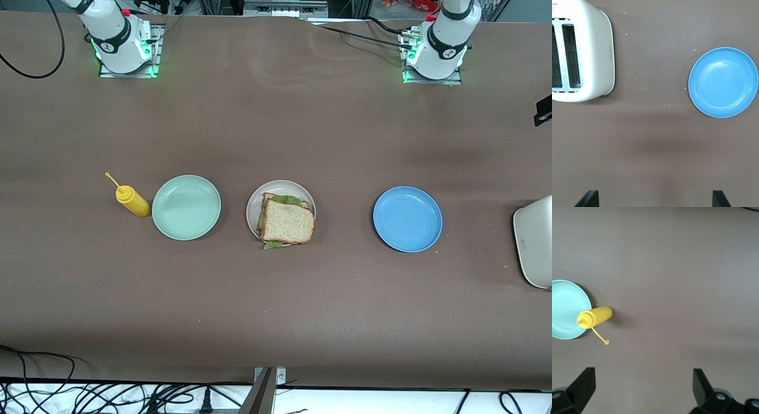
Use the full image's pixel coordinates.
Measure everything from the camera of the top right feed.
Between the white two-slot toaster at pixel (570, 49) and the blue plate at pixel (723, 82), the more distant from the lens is the blue plate.
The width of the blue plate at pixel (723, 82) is 20 centimeters.
